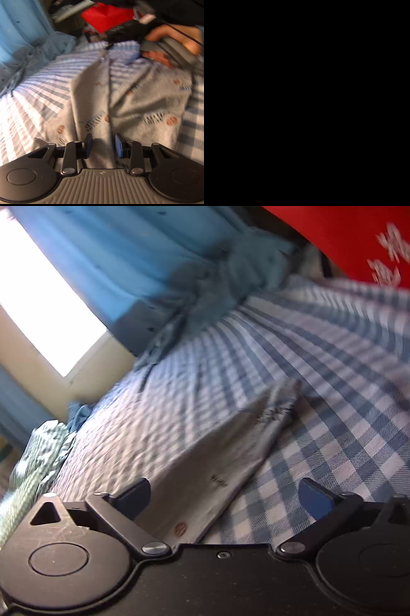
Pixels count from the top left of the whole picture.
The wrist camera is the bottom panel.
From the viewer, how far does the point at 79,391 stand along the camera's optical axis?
1373 millimetres

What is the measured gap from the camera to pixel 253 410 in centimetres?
25.3

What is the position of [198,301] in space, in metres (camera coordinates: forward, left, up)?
(0.971, 0.036, 0.486)

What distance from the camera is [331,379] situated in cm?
22.2

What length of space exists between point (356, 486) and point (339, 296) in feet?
0.88

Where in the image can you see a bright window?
(33,298)

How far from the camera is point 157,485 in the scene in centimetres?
24.5

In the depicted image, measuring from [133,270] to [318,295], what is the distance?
1.04 metres

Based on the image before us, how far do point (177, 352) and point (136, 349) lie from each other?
52.7cm

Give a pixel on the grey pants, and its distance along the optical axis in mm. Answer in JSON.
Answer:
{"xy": [222, 446], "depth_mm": 248}

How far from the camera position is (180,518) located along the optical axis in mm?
226

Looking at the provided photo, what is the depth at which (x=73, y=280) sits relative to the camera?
1011 millimetres

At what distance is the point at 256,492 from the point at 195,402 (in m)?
0.24

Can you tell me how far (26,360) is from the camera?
122.4 cm

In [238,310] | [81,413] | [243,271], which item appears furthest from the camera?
[81,413]

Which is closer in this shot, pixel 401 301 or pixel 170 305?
pixel 401 301

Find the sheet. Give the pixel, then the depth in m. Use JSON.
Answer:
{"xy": [363, 395], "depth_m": 0.177}

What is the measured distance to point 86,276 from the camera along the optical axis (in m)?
1.04

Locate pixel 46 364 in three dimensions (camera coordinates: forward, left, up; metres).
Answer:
(1.263, 1.036, 0.312)

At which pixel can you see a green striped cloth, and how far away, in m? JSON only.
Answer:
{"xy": [33, 468], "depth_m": 0.844}

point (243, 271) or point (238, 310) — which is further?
point (243, 271)
